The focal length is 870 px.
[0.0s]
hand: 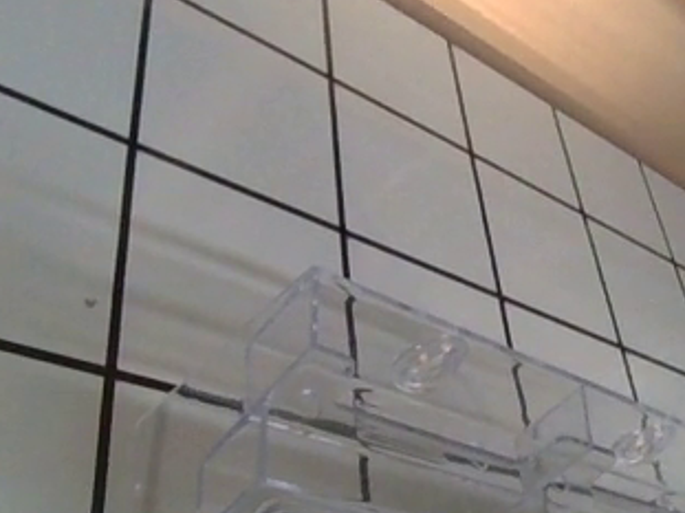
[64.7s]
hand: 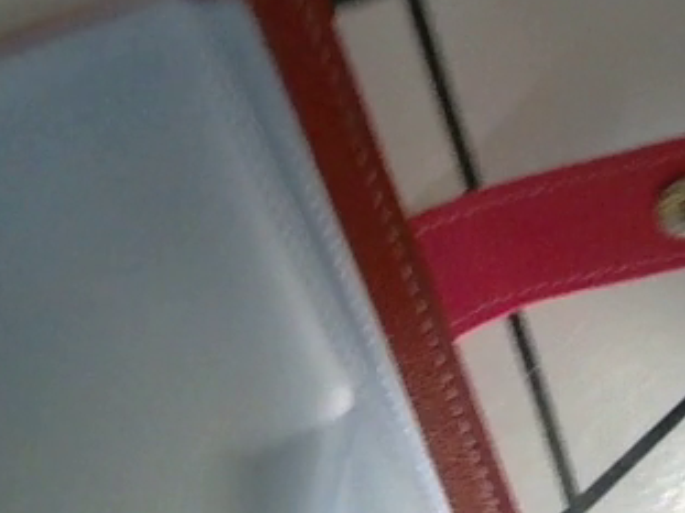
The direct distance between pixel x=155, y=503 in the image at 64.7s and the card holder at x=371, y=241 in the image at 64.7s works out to four centimetres.
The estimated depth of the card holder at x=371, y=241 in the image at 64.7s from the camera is twelve centimetres.
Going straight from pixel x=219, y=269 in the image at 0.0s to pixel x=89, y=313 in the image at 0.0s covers six centimetres.
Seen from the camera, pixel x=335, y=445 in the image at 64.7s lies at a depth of eleven centimetres.
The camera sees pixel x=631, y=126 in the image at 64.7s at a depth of seventeen centimetres.
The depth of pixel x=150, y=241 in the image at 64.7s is ten centimetres.
